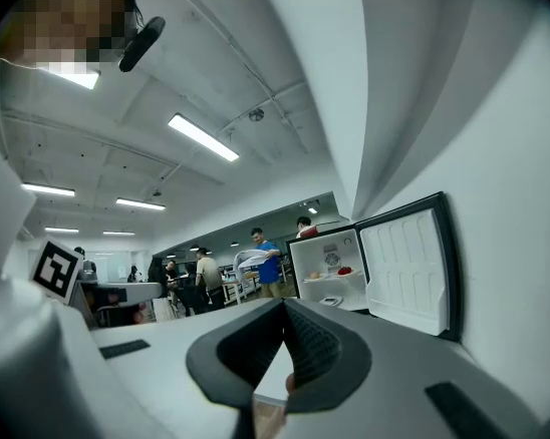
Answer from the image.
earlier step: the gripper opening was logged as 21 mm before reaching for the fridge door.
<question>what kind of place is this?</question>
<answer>a large indoor workspace</answer>
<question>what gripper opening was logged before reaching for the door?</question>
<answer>21 mm</answer>
<question>Work out how far pixel (159, 231) is from the camera's viewpoint.</question>
<answer>5.15 m</answer>
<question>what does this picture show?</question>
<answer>a wide-angle view past a dark gripper toward a small open fridge, with several people in a big room behind it.</answer>
<question>From where this photo was taken, how far away is the fridge @ (329, 267)?</question>
<answer>0.92 m</answer>
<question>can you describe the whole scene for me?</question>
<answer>a dark gripper is in front of a white surface, with a small fridge standing open on the right and a few items inside it. several people are in the background, including one in a blue shirt holding something pale. long lights hang from the white ceiling, and there's a black and white square marker on the left.</answer>
